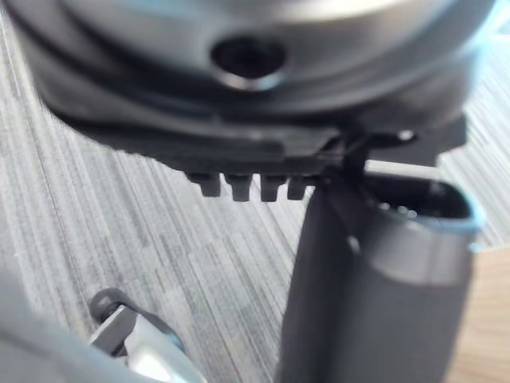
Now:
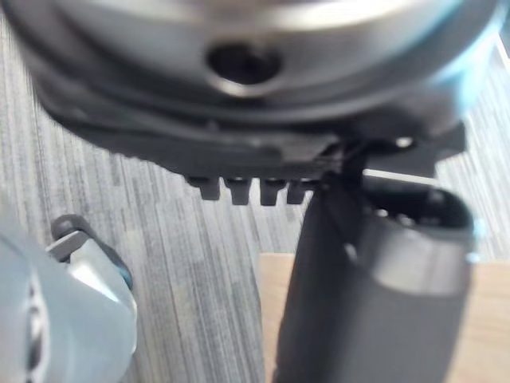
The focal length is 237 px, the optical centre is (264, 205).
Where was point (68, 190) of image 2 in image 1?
[99, 263]
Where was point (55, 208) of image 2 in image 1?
[89, 286]
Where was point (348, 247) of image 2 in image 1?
on the gripper
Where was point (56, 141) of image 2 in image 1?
[77, 218]
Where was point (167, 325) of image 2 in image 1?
out of view
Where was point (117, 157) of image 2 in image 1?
[140, 218]
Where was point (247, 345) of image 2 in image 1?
out of view
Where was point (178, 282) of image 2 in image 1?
[231, 335]
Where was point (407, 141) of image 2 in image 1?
moved
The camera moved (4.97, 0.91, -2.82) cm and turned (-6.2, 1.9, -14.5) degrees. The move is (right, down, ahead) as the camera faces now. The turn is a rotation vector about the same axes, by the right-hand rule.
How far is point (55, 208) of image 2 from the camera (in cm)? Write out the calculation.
Match in image 1: (89, 286)
Lens distortion: small
With the camera's turn undone = (89, 286) rotated by (6.2, -1.9, 14.5) degrees = (69, 213)
Disparity in x = 69 − 55 = 14 px
Pixels from centre = 69 − 264 = -195 px
Depth = (focal length × move right − pixels from centre × move ahead) ÷ disparity = (237 × 4.97 − (-195) × (-2.82)) ÷ 14 = (1177.89 − 549.9) ÷ 14 = 627.99 ÷ 14 = 44.9 cm
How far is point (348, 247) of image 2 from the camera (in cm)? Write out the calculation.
Match in image 1: it moves with the camera, so can't triangulate
Depth ≈ 4.9 cm
